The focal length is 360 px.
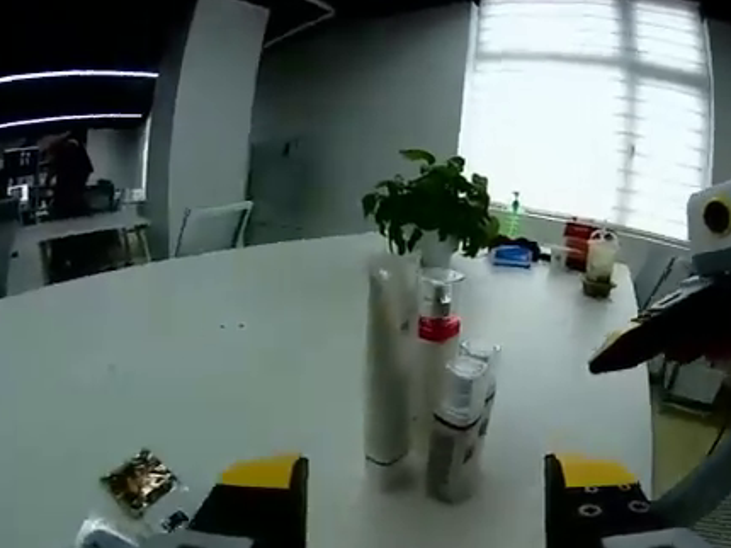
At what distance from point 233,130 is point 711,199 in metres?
3.164

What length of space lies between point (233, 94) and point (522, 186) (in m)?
2.429

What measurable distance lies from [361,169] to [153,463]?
115.45 inches

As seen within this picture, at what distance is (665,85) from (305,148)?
310.2 centimetres

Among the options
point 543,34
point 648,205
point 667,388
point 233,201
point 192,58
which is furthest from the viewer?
point 233,201

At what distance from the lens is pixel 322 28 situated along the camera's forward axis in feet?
10.080

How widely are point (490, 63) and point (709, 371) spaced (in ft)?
8.493

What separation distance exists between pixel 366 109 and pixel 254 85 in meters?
1.034

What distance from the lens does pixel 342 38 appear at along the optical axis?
2938mm

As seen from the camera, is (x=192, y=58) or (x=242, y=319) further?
(x=192, y=58)

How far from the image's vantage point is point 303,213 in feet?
11.367

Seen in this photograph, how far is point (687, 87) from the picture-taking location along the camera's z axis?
4.519 ft

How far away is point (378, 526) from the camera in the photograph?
218mm

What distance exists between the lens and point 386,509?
0.235 meters

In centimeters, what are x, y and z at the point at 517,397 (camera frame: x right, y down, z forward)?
(18.2, 15.1, 39.0)

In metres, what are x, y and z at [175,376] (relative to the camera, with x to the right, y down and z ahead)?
(-0.246, 0.123, 0.399)

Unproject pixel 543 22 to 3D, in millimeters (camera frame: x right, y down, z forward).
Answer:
(1183, -1878, 1914)

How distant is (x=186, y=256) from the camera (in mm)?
1143

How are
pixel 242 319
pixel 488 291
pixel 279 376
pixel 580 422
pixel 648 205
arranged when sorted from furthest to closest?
1. pixel 648 205
2. pixel 488 291
3. pixel 242 319
4. pixel 279 376
5. pixel 580 422

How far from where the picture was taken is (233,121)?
2.723 metres

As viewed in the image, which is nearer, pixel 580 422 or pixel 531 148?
pixel 580 422

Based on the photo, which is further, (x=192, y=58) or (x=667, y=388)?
(x=192, y=58)

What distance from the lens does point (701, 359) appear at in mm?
1340
